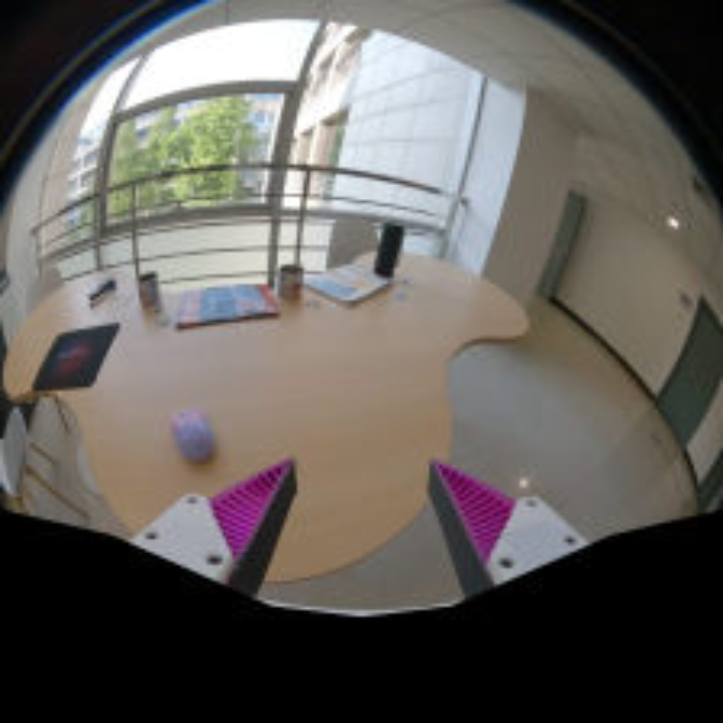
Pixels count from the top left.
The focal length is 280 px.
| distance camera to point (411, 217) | 2.23 m |
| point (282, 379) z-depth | 0.52 m |
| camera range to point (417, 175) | 2.22 m |
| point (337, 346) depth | 0.64 m |
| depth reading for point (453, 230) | 2.30 m |
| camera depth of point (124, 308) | 0.61 m |
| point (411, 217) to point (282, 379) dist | 2.22 m |
